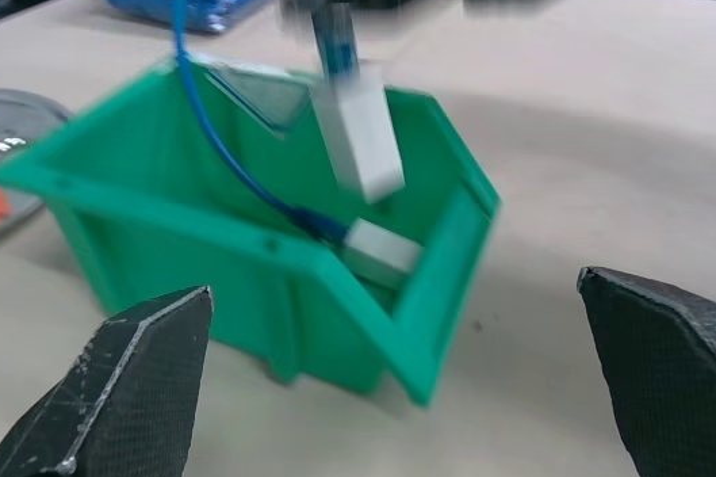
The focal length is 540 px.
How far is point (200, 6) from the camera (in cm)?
48.8
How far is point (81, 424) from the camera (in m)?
0.059
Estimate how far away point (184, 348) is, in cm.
8.5
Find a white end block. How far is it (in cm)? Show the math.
Location: (351, 106)
Edges: (343, 78), (380, 198)
Apparent size = sqrt((380 - 343)^2 + (198 - 78)^2) = 126 px
Real size: about 4.3 cm
Distance from the camera = focal length * real size / apparent size = 540 * 4.3 / 126 = 18.4 cm
